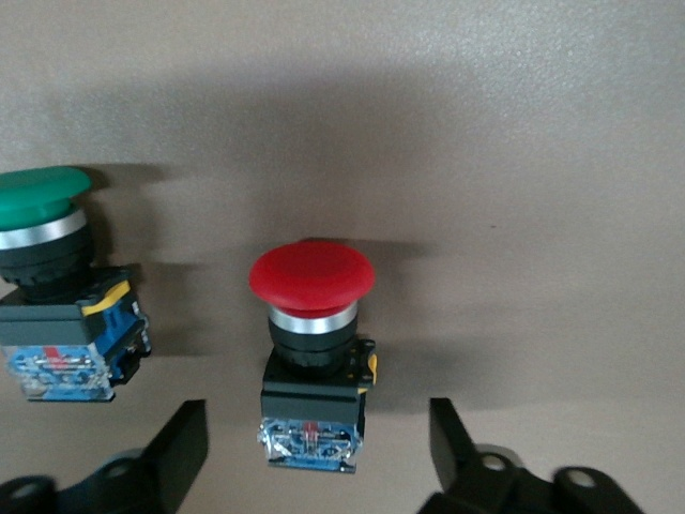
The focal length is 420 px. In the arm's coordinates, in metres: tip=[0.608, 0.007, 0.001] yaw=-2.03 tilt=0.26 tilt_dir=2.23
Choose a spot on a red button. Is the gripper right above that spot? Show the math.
Red button: at (311, 332)
Spot straight below the gripper: (317, 409)
Offset right in the image ≈ 0.004 m
Offset up in the image ≈ 0.046 m
Image right, in the arm's axes = (cos(yaw), sin(yaw)) = (cos(-2.03), sin(-2.03)) = (-0.443, -0.896)
Image up, in the arm's axes = (-sin(yaw), cos(yaw)) = (0.896, -0.443)
Move = offset right · image right + offset up · image up = 0.004 · (-0.443, -0.896) + 0.046 · (0.896, -0.443) = (0.039, -0.024) m
New position = tip + move = (0.608, 0.007) + (0.039, -0.024) = (0.647, -0.017) m
Length of the move = √(0.039² + (-0.024)²) = 0.046 m
Lined up (within 0.02 m)? 0.046 ≥ 0.02, so no
